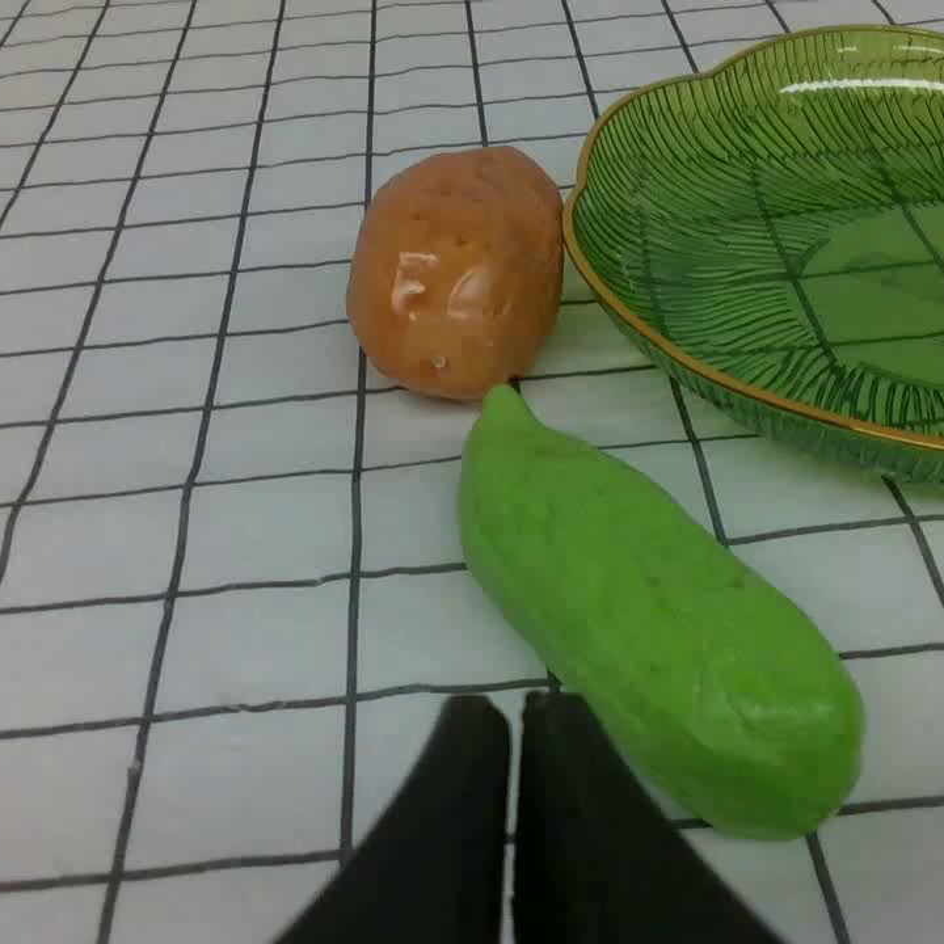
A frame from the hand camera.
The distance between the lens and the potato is 32.2 centimeters.
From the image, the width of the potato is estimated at 6.1 centimeters.
